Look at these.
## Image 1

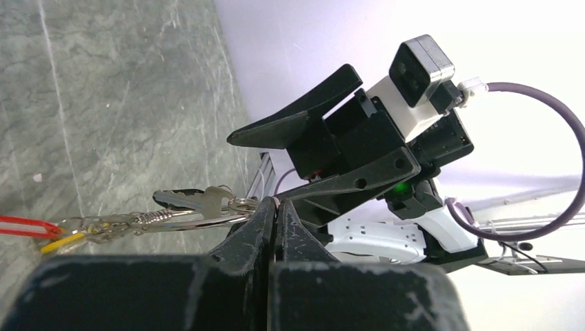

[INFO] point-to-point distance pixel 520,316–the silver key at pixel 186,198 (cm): 110
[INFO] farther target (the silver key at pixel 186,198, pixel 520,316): pixel 520,316
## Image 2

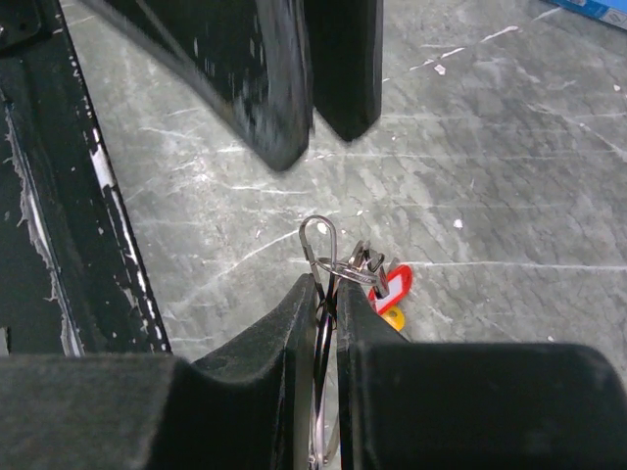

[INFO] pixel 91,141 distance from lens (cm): 34
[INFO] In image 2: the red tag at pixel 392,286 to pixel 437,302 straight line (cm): 3
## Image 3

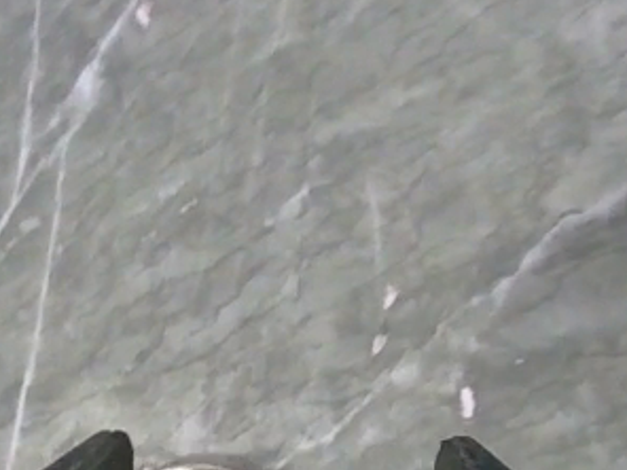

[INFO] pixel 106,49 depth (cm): 34
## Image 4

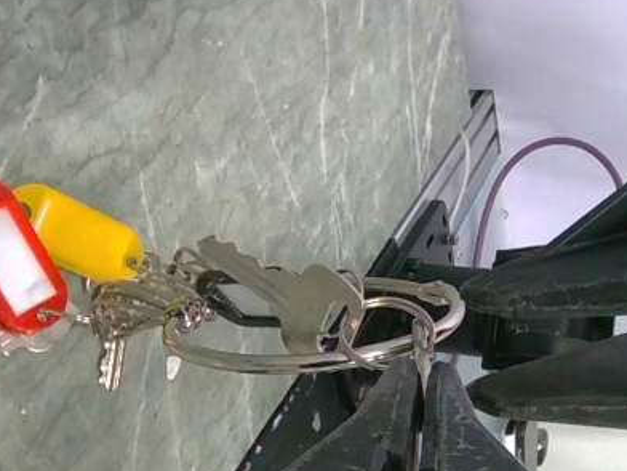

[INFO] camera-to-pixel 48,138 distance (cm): 25
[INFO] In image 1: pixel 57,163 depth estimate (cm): 23
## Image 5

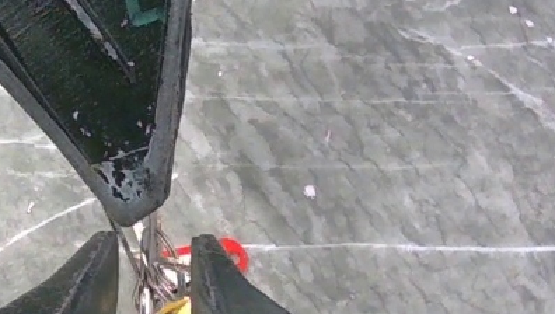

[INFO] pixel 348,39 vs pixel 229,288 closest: pixel 229,288
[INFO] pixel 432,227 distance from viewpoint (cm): 32
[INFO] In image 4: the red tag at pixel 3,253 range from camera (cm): 22
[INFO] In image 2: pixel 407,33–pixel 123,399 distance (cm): 32
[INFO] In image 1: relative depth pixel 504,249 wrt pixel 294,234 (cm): 61
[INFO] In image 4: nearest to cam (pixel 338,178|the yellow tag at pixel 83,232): yellow tag at pixel 83,232
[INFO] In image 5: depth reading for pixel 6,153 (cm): 29
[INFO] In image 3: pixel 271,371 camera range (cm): 27
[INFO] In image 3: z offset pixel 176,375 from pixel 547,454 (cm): 5
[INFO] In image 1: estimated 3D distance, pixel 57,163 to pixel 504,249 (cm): 86
